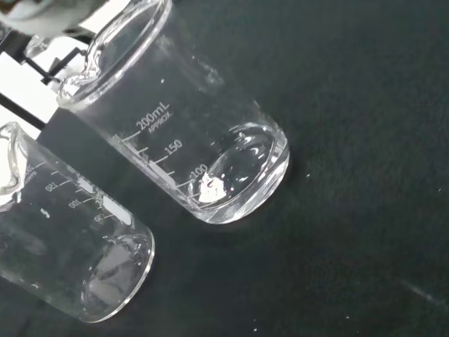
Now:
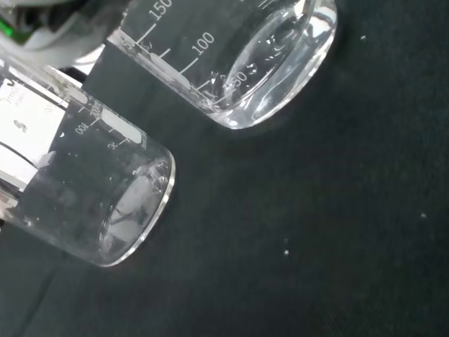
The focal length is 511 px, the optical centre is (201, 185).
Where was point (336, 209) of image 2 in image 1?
[291, 303]
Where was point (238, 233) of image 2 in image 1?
[215, 309]
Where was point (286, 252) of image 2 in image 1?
[255, 330]
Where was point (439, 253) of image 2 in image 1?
out of view
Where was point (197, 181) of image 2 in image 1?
[175, 260]
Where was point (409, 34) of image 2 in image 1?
[340, 182]
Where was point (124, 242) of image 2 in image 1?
[107, 304]
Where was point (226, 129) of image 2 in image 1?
[198, 220]
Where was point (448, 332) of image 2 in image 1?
out of view
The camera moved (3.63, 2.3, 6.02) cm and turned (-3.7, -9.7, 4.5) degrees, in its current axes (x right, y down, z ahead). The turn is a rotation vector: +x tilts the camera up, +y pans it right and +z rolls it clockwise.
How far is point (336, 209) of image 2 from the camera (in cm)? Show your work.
In image 1: (291, 303)
Lens distortion: small
Without the rotation = (291, 303) rotated by (3.7, 9.7, -4.5) degrees = (390, 262)
Disparity in x = 390 - 336 = 54 px
Pixels from centre = 390 - 201 = 189 px
Depth = (focal length * move right - pixels from centre * move ahead) / disparity = (511 * 3.63 - 189 * 6.02) / 54 = (1854.93 - 1137.78) / 54 = 717.15 / 54 = 13.3 cm
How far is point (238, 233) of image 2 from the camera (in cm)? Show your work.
In image 1: (215, 309)
Lens distortion: small
Without the rotation = (215, 309) rotated by (3.7, 9.7, -4.5) degrees = (311, 272)
Disparity in x = 311 - 238 = 73 px
Pixels from centre = 311 - 201 = 110 px
Depth = (focal length * move right - pixels from centre * move ahead) / disparity = (511 * 3.63 - 110 * 6.02) / 73 = (1854.93 - 662.2) / 73 = 1192.73 / 73 = 16.3 cm
